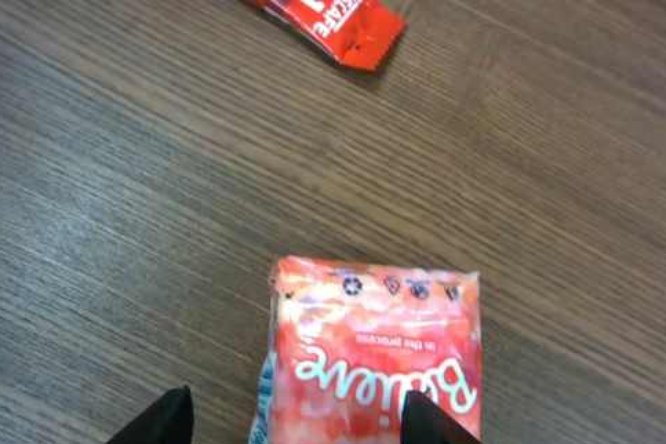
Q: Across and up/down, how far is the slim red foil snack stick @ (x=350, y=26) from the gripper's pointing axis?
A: 1.8 cm right, 7.6 cm up
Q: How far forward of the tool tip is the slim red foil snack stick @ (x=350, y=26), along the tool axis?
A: Approx. 9.9 cm
